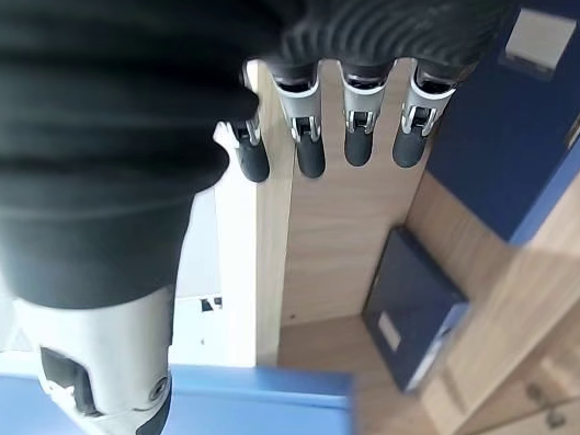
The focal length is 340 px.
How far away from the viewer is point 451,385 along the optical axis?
1.927 ft

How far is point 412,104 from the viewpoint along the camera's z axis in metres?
0.137

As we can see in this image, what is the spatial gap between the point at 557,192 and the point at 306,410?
1.247ft

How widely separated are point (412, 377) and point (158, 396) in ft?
2.284

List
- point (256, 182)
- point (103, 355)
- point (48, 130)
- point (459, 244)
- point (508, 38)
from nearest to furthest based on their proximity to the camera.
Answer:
point (48, 130)
point (103, 355)
point (256, 182)
point (508, 38)
point (459, 244)

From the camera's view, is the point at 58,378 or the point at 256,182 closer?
the point at 58,378

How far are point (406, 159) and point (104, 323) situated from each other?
14.6 centimetres

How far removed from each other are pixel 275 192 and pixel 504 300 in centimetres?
44.4

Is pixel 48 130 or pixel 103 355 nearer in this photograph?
pixel 48 130

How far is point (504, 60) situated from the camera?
42.9 cm

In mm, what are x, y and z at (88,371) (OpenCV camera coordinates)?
(-40, 31, 68)

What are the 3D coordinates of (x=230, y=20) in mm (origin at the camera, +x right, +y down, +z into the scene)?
(-9, -28, 52)

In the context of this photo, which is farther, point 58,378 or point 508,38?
point 508,38

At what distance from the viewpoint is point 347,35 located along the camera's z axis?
7.1cm

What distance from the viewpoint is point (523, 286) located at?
0.446m

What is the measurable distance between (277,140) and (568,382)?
923mm

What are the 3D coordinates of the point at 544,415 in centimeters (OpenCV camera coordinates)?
(54.8, 42.8, 71.1)

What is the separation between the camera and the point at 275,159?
0.559 feet

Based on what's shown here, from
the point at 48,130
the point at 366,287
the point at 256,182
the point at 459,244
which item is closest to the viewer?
the point at 48,130

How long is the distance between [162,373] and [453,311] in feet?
1.849

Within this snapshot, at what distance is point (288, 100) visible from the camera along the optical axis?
0.133m

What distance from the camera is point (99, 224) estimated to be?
55 millimetres

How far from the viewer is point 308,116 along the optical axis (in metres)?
0.145
